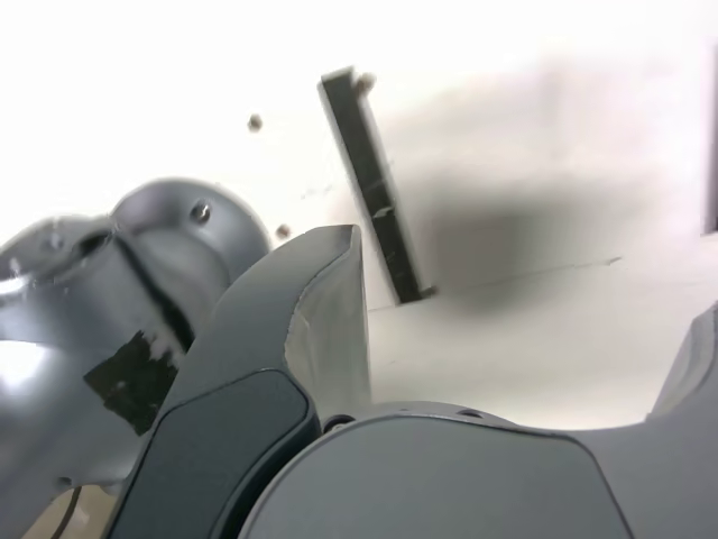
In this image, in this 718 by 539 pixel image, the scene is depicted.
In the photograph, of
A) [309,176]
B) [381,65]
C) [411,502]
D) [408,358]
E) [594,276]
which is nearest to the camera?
[411,502]

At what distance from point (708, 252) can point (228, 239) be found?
0.288 metres

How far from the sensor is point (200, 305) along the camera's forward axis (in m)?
0.227

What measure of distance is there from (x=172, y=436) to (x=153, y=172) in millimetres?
230

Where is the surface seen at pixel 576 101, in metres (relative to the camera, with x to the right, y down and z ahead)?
(0.113, -0.086, 0.222)

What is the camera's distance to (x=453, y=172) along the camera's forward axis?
24.7cm

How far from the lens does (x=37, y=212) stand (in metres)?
0.280

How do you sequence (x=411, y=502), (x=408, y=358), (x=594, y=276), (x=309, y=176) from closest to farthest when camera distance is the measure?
(x=411, y=502), (x=309, y=176), (x=594, y=276), (x=408, y=358)

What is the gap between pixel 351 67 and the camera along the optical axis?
222 mm

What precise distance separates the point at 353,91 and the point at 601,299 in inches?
8.00

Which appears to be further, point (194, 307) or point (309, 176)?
point (309, 176)

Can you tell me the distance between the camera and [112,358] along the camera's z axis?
0.184 meters

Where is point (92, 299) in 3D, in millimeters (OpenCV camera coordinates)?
(-107, 12, 178)

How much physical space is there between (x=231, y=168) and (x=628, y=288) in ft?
0.842

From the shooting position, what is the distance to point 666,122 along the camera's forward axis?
0.224 m

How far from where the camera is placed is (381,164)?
247mm

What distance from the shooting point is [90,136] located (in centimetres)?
25.1

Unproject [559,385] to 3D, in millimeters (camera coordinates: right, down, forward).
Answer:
(152, 86, 324)

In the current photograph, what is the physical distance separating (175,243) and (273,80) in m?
0.103

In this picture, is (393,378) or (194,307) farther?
(393,378)

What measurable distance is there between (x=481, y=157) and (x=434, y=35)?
2.65 inches

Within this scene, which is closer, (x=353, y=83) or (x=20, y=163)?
(x=353, y=83)

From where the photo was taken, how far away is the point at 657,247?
26.0cm
